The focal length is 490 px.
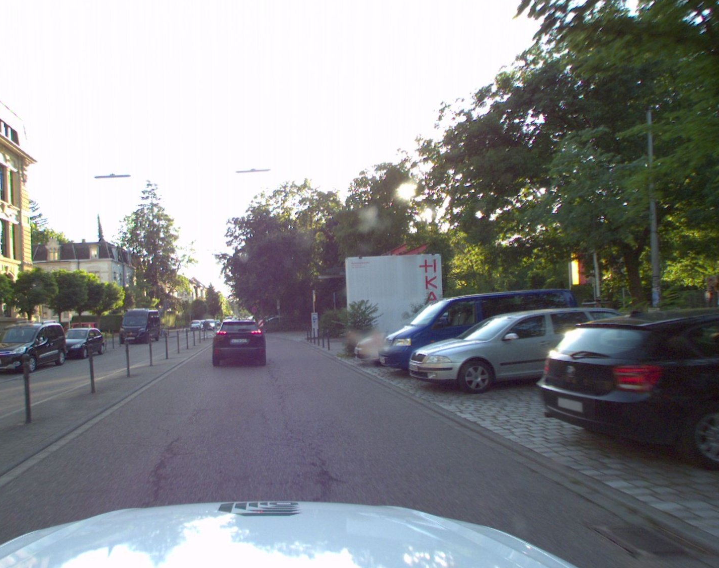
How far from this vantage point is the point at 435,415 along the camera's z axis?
25.4 feet

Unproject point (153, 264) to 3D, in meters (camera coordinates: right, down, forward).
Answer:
(-33.41, -3.30, 74.07)

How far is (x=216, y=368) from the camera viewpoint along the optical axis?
14.4 meters

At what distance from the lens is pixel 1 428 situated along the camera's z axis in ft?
19.4

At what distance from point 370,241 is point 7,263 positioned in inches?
1146

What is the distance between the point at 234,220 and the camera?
51.3 metres

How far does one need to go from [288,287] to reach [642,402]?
57386 millimetres

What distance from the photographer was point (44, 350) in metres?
16.2

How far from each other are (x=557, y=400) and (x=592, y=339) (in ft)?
2.53

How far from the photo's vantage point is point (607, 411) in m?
5.32

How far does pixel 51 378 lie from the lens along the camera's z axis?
1316cm

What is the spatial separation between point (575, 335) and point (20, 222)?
147 feet

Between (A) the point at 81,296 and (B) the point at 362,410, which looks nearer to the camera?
(B) the point at 362,410

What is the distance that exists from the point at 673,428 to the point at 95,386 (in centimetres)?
966

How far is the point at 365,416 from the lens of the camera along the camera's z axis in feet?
24.7

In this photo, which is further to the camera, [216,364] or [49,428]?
[216,364]

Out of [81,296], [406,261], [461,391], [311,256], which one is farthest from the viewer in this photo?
[311,256]

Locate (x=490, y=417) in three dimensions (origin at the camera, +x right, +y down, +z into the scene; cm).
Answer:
(174, 188, 733)

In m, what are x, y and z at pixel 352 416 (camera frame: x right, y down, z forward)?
(-0.17, 2.01, 7.56)

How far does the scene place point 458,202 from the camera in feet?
89.3

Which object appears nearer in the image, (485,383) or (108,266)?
(485,383)

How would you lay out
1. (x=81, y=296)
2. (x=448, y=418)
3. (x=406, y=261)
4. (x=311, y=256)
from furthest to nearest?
(x=311, y=256) > (x=81, y=296) > (x=406, y=261) > (x=448, y=418)

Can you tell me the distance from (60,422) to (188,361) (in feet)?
34.0
